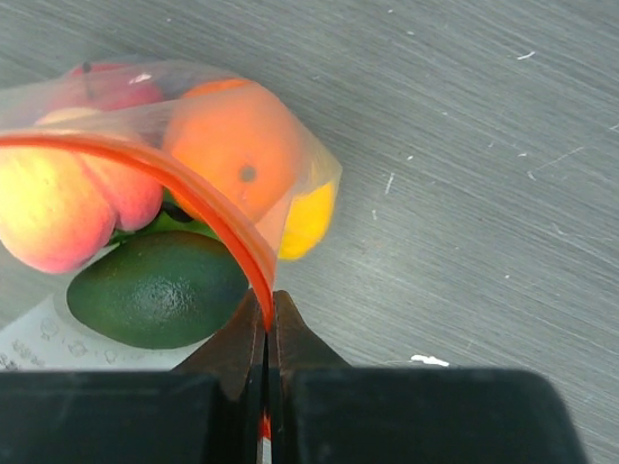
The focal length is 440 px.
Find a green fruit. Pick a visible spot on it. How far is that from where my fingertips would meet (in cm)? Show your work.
Where the fingertips would meet: pixel (267, 297), depth ≈ 14.9 cm
Green fruit: pixel (163, 290), depth ≈ 20.7 cm
Ahead = object depth - fingertip depth = 20.7 - 14.9 = 5.8 cm
Right of the fingertips ≈ -4.9 cm
Down from the fingertips ≈ 0.4 cm
Total distance = √(ahead² + right² + down²) = √(5.8² + (-4.9)² + 0.4²) = 7.6 cm
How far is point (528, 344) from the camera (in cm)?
36.0
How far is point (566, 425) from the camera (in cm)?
3.2
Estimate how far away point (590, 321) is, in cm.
35.7
